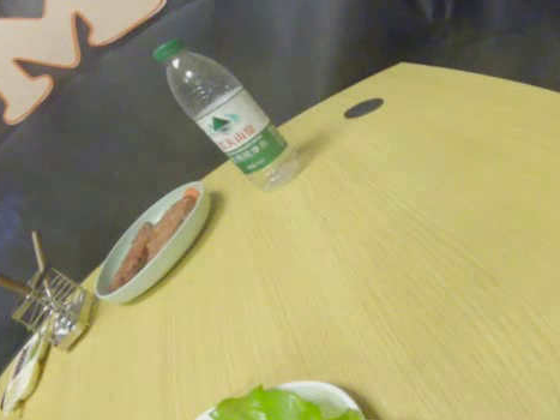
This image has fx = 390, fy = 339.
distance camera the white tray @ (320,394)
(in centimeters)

Its depth is about 17.9 centimetres.

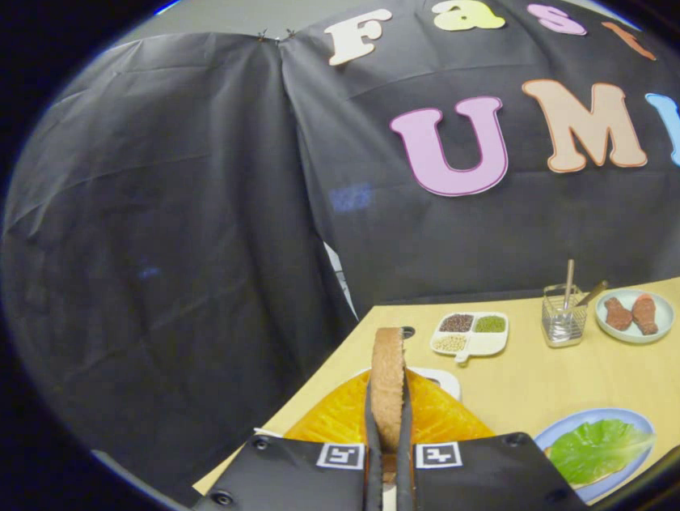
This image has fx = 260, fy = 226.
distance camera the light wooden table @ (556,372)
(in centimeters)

Its depth is about 28.8 centimetres.

